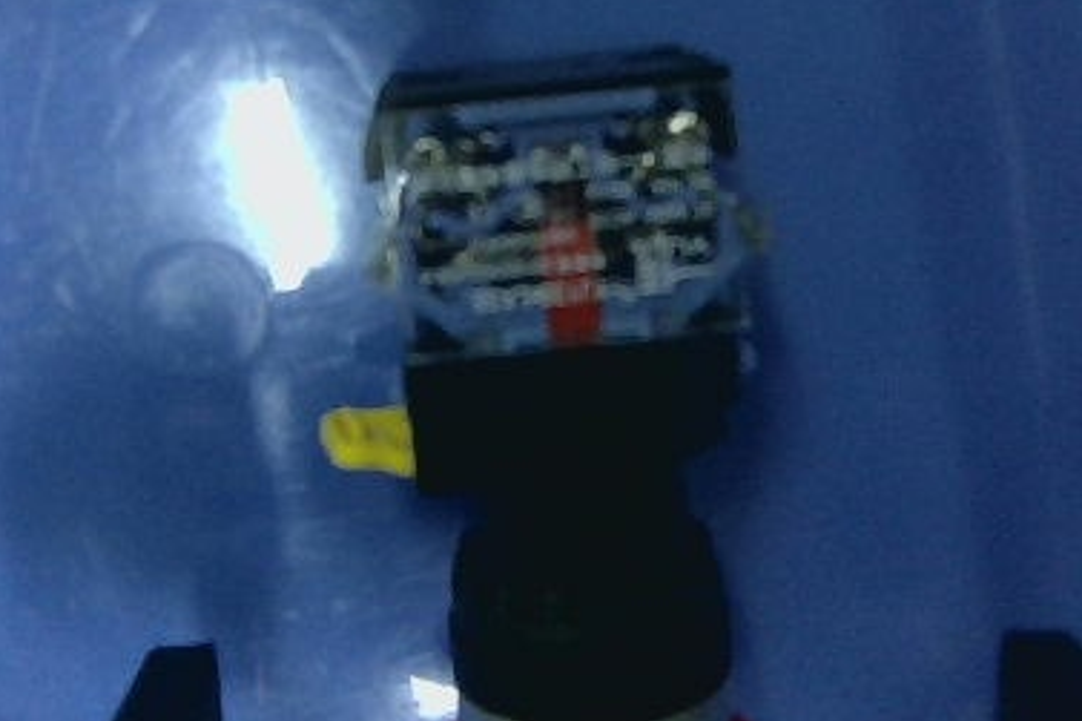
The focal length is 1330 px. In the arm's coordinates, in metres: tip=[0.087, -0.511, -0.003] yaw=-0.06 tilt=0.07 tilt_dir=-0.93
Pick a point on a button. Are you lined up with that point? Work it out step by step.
Button: at (575, 369)
Going straight down, the gripper lands at: (599, 675)
Offset right in the image ≈ -0.005 m
Offset up in the image ≈ 0.047 m
Image right, in the arm's axes = (cos(yaw), sin(yaw)) = (cos(-0.06), sin(-0.06)) = (0.998, -0.060)
Image up, in the arm's axes = (-sin(yaw), cos(yaw)) = (0.060, 0.998)
Move = offset right × image right + offset up × image up = -0.005 × (0.998, -0.060) + 0.047 × (0.060, 0.998) = (-0.002, 0.047) m
Goal = tip + move = (0.087, -0.511) + (-0.002, 0.047) = (0.085, -0.464) m
Length of the move = √((-0.002)² + 0.047²) = 0.047 m
Lined up (within 0.02 m)? 0.047 ≥ 0.02, so no
